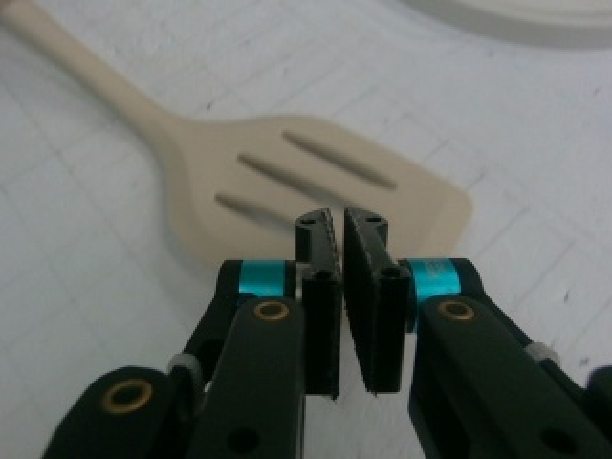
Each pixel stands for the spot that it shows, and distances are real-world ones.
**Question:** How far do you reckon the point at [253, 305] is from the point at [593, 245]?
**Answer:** 5 inches

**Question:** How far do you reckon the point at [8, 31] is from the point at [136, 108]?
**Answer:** 3 inches

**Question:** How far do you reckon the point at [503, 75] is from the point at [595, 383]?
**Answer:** 6 inches

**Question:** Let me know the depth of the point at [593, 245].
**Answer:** 6 inches

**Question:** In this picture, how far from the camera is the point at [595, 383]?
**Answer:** 2 inches

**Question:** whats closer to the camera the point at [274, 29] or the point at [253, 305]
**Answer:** the point at [253, 305]

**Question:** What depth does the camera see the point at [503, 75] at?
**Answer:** 7 inches

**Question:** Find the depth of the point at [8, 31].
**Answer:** 8 inches

